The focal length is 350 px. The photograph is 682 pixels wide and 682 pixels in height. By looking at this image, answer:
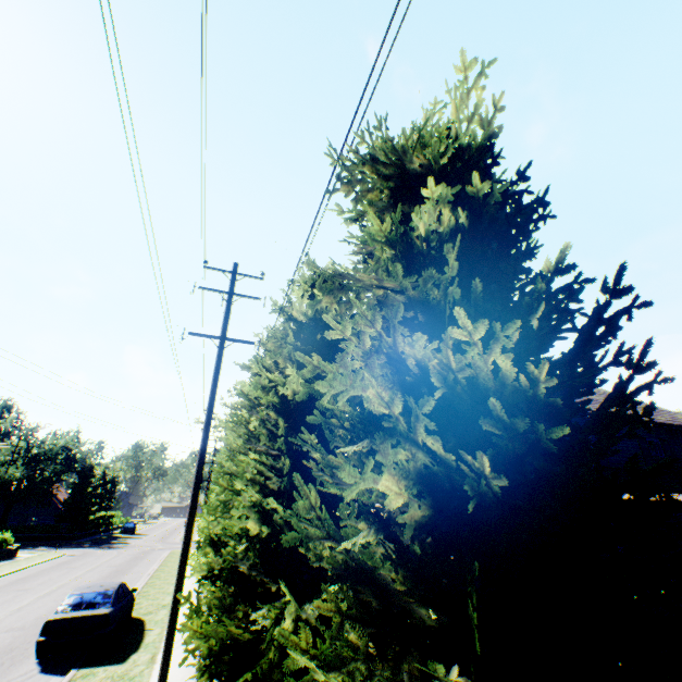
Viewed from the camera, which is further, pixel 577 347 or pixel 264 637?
pixel 264 637

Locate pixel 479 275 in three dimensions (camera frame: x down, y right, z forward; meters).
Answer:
(-0.68, 1.44, 3.61)

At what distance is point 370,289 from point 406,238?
64 centimetres

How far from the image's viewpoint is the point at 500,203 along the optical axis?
11.6 ft

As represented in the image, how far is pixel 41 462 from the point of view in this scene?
149ft

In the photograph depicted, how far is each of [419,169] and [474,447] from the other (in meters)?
3.02

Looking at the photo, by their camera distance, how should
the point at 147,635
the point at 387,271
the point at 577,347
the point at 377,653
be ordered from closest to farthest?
the point at 377,653 < the point at 577,347 < the point at 387,271 < the point at 147,635

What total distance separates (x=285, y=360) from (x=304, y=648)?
6.54m

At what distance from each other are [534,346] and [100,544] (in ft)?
177

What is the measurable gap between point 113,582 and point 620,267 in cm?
1689

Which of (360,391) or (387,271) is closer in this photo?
(360,391)

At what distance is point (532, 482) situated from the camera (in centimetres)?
209

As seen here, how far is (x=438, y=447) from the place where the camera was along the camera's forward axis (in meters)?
2.07

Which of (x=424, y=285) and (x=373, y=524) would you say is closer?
(x=373, y=524)

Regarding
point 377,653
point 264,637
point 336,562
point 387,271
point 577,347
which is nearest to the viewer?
point 377,653

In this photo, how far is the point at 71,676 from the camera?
9085 millimetres

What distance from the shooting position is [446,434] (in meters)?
2.36

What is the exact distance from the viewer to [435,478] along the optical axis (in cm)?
234

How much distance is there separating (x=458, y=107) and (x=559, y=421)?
358 cm

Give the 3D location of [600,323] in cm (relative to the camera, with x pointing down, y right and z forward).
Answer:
(-15, 222, 295)

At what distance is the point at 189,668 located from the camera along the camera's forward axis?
9.58 m

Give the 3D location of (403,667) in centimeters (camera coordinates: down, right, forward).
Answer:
(215, 41, 228)

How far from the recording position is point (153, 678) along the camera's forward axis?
9.02 meters
